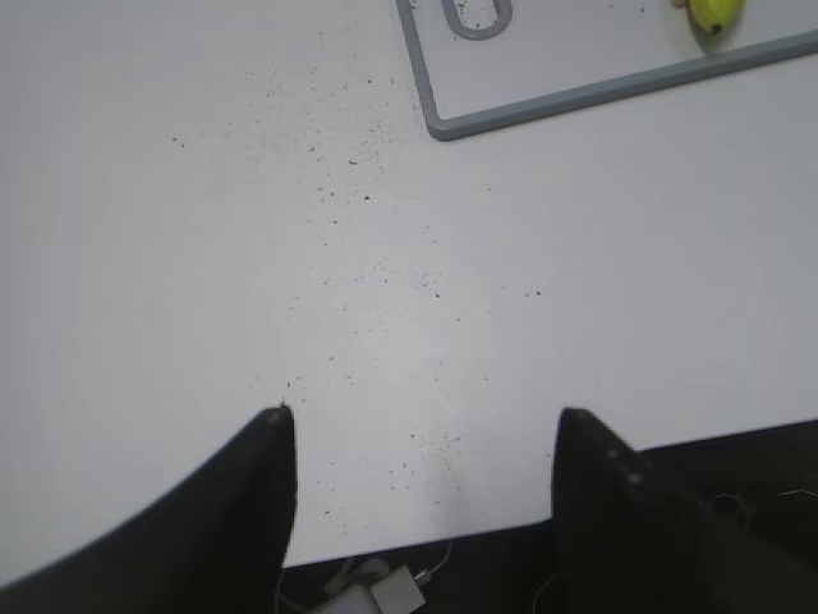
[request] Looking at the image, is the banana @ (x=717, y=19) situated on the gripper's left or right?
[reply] The banana @ (x=717, y=19)? right.
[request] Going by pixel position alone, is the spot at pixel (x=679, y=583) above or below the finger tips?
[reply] In the image, the spot at pixel (x=679, y=583) is below the finger tips.
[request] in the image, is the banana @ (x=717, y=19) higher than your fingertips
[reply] Yes.
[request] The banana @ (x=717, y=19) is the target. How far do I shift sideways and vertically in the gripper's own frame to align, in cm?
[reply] Shift 15.9cm to the right and 8.8cm up.
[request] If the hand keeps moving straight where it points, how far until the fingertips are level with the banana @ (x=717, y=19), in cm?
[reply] Roughly 26.6cm.
